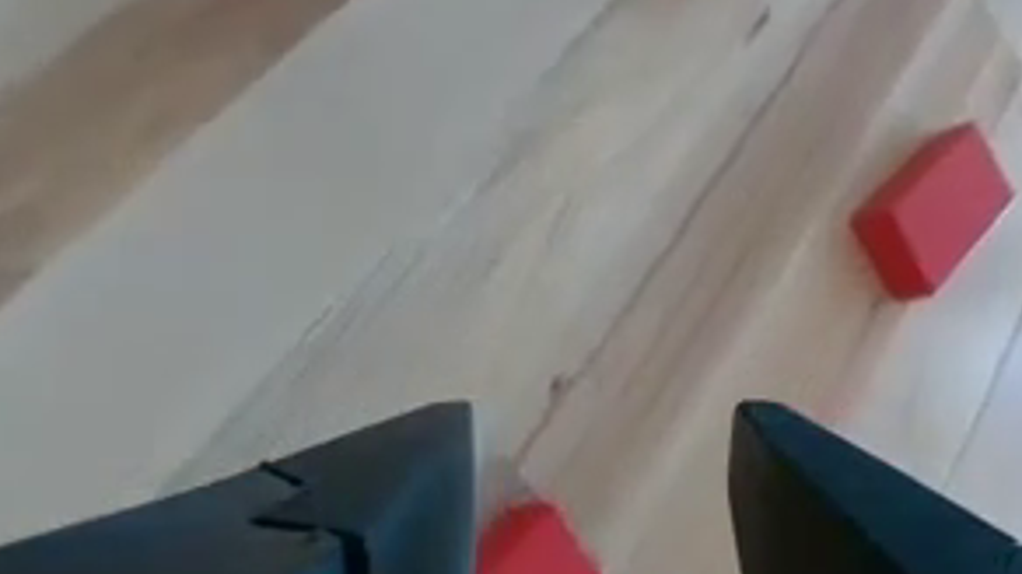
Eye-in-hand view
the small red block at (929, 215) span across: 3.3 cm.
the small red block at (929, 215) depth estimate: 33.8 cm.
